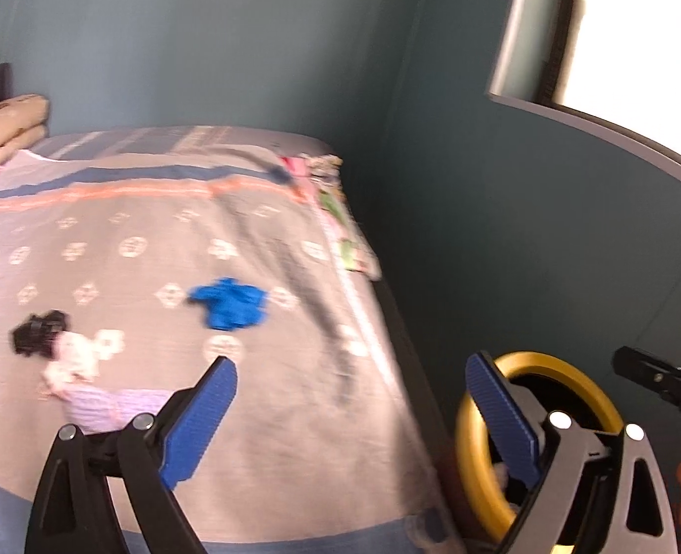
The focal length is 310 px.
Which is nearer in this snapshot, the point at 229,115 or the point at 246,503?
the point at 246,503

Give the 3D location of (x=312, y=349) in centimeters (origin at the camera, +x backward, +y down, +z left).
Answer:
(-36.8, 8.9, 3.5)

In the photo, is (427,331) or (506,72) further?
(427,331)

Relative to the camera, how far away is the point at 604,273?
0.38 meters

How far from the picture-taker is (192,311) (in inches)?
14.71

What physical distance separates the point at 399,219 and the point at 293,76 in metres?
0.90

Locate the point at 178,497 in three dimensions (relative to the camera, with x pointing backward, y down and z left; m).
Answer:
(-0.188, 0.195, 0.146)

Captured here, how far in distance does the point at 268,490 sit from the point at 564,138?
29.57 inches

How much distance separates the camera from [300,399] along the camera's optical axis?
0.31 metres

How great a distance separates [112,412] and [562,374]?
0.53m

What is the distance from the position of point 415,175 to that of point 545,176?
680mm

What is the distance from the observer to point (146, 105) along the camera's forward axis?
1198 millimetres

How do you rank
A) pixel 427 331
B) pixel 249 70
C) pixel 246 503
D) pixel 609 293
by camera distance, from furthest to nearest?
pixel 249 70, pixel 427 331, pixel 609 293, pixel 246 503

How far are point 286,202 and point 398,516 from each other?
0.56 metres

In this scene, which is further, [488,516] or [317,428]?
[317,428]

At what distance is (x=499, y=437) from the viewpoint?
0.08 metres

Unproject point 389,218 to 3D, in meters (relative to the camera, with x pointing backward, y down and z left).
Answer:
(-1.395, -0.273, -0.230)

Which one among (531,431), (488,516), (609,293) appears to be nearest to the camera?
(531,431)

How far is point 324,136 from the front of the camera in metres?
1.49

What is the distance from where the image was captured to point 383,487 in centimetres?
23.7

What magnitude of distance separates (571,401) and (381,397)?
278mm

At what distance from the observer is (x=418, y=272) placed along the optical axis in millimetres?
1092

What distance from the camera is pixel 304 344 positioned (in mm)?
372
